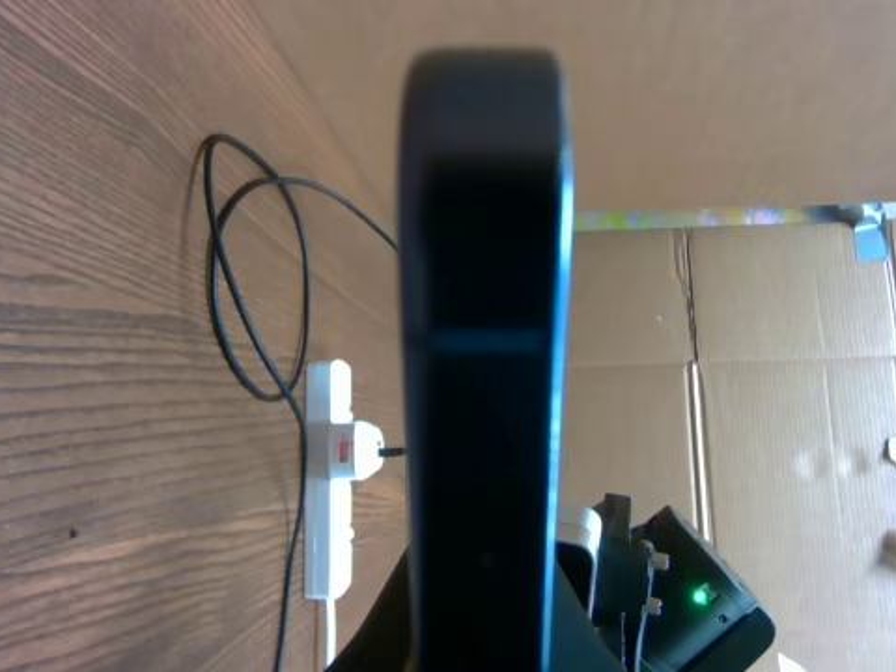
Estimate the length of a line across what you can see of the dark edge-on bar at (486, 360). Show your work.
Real size ≈ 1.4 cm
Edge pixels: (404, 360), (564, 360)
Apparent size = 564 − 404 = 160 px
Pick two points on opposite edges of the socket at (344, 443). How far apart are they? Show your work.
Real size ≈ 20.7 cm
Edge pixels: (344, 361), (344, 592)
Apparent size = 592 − 361 = 231 px
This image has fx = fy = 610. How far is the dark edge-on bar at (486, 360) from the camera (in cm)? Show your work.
Depth = focal length × real size ÷ apparent size = 610 × 1.4 ÷ 160 = 5.3 cm
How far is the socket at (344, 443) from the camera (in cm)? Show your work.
Depth = focal length × real size ÷ apparent size = 610 × 20.7 ÷ 231 = 54.7 cm
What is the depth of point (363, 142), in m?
0.69
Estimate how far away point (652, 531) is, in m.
0.28
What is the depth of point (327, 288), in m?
0.61
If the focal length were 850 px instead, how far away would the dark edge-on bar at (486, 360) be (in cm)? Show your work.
Depth = focal length × real size ÷ apparent size = 850 × 1.4 ÷ 160 = 7.4 cm
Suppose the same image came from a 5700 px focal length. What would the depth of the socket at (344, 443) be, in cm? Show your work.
Depth = focal length × real size ÷ apparent size = 5700 × 20.7 ÷ 231 = 510.8 cm
